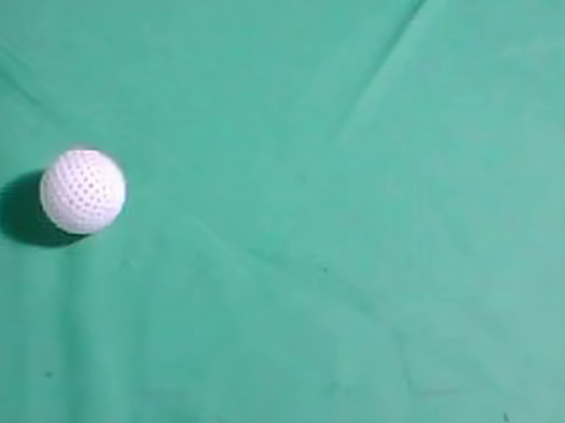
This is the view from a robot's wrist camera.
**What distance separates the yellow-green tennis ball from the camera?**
I can't find the yellow-green tennis ball in this picture.

**Is there a ball in view?**
Yes

